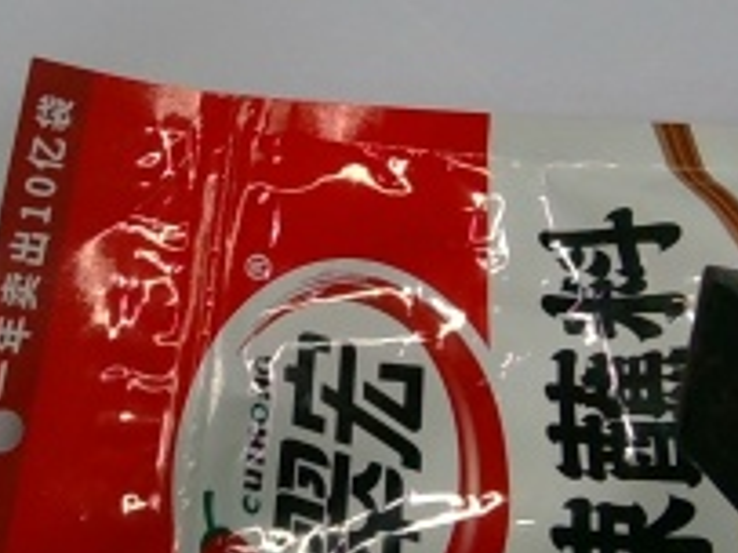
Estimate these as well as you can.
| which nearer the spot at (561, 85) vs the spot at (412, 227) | spot at (412, 227) |
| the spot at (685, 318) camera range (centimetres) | 16.2 |
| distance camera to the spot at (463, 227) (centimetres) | 17.2 |
